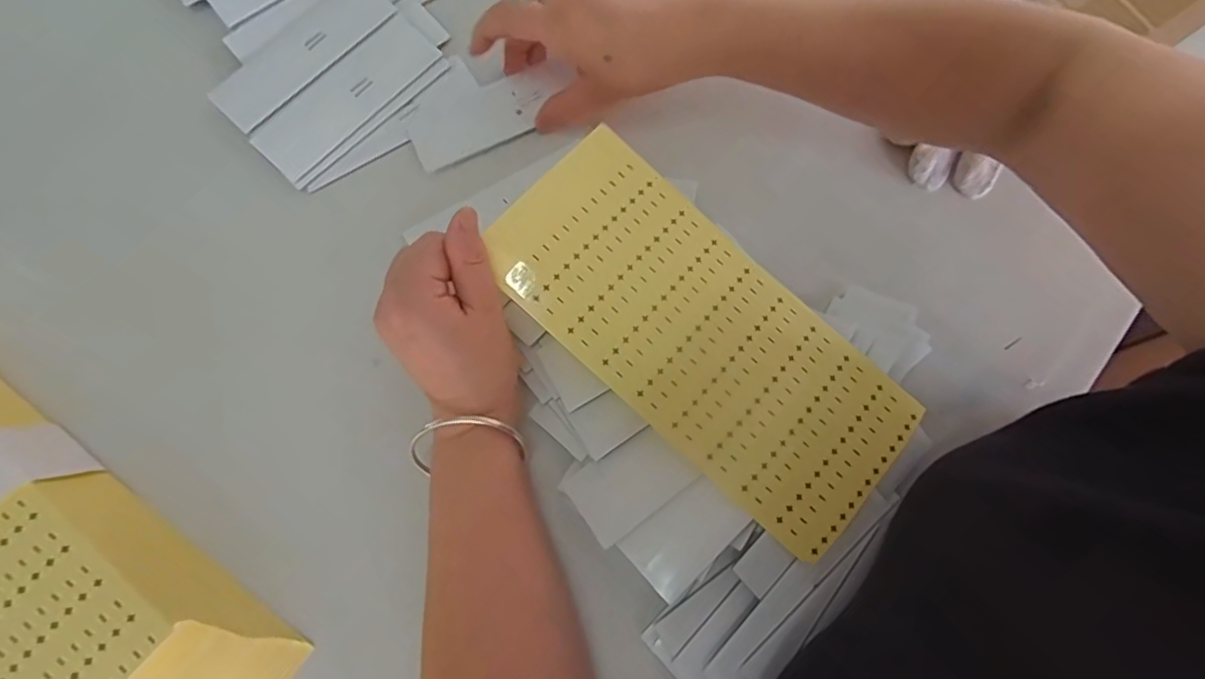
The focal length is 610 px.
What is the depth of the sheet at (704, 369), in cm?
33.7
